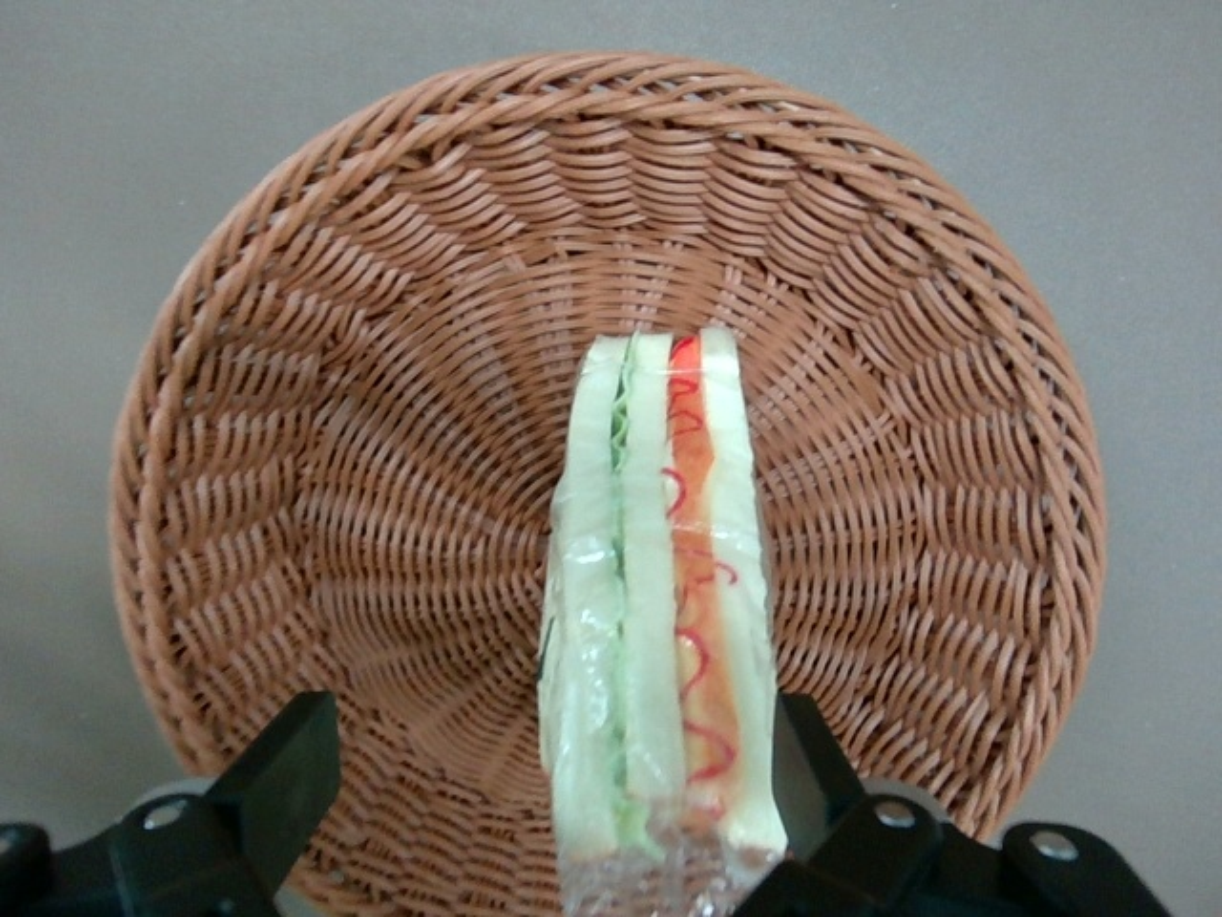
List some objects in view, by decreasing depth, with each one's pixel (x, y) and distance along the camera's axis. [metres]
- brown wicker basket: [342, 425], 0.256 m
- wrapped sandwich: [657, 684], 0.159 m

